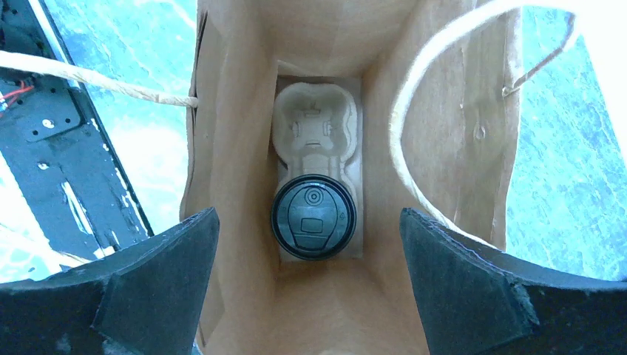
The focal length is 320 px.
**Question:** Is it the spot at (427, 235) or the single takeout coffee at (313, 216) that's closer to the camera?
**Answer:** the spot at (427, 235)

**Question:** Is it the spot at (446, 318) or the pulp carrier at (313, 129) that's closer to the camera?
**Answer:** the spot at (446, 318)

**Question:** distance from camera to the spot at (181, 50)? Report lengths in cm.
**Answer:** 41.8 cm

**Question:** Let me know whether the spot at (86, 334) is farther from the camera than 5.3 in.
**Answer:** no

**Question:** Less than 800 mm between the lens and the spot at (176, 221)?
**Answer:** yes

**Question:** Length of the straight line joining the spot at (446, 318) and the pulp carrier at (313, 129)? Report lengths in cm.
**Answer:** 35.9 cm

